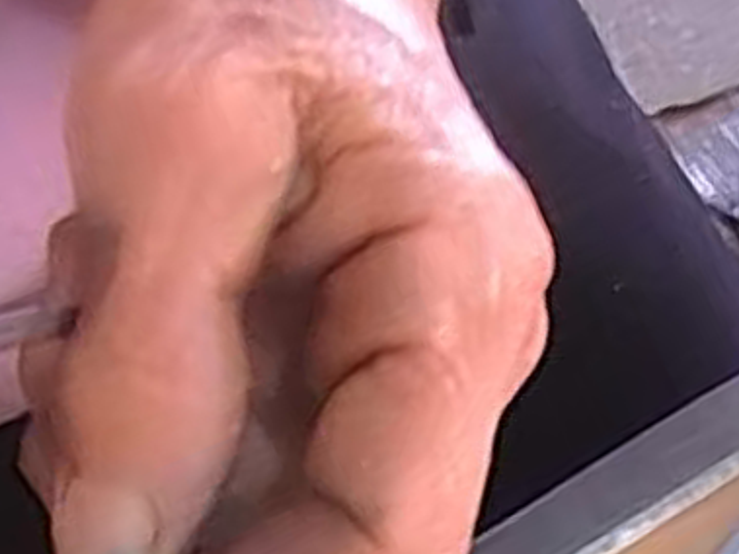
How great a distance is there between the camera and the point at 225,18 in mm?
184

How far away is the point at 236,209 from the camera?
6.89 inches

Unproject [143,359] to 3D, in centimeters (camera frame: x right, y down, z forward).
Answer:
(-2.7, 1.0, 17.1)

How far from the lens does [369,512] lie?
165 mm

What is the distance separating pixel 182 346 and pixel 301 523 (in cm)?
2.6

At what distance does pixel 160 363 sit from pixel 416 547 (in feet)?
0.126

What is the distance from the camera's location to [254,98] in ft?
0.582

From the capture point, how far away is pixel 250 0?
18.7cm

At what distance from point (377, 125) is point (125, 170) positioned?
0.104ft

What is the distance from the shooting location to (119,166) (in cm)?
17.6

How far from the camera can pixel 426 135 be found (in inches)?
7.03

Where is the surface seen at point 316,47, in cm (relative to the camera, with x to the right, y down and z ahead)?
(-0.6, -3.0, 18.3)

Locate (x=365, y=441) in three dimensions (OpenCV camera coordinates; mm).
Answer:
(0, 20, 168)

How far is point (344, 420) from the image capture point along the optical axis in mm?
171

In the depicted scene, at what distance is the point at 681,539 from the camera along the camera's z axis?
0.808ft
